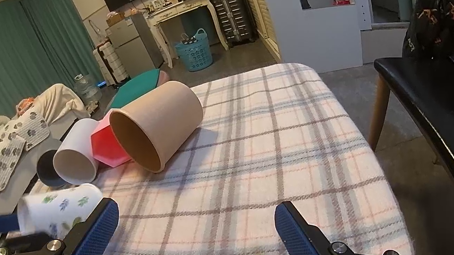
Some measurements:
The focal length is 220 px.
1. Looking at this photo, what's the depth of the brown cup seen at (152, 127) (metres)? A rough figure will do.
0.21 metres
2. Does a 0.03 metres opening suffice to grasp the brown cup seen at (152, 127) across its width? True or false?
False
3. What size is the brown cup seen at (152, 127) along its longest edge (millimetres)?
115 millimetres
